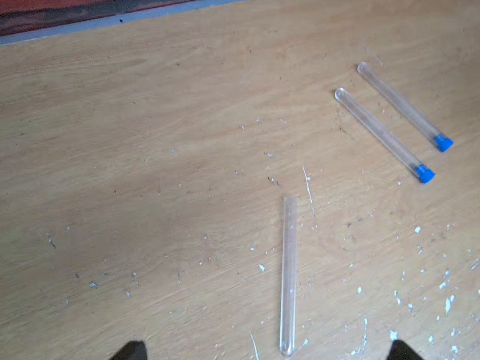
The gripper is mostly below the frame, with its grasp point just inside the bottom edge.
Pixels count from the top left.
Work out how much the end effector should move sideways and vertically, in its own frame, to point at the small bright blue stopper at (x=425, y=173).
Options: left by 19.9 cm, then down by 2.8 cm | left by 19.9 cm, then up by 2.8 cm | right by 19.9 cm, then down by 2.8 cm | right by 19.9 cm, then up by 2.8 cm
right by 19.9 cm, then down by 2.8 cm

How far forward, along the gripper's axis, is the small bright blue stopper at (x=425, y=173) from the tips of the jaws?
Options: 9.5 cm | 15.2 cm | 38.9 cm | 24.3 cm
24.3 cm

